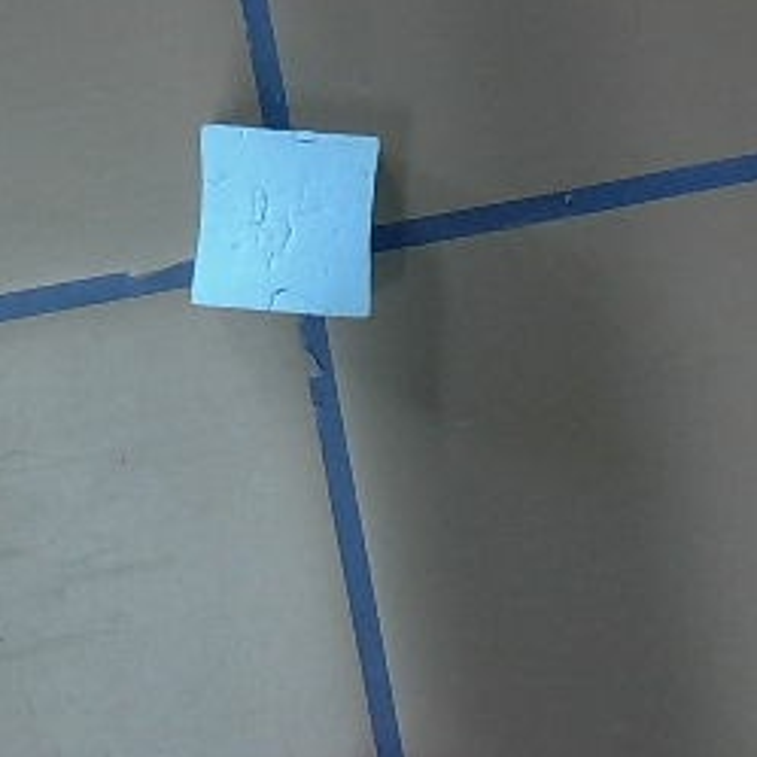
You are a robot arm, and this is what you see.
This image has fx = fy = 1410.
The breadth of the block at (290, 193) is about 5.5 cm.
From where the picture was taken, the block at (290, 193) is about 46.5 cm away.
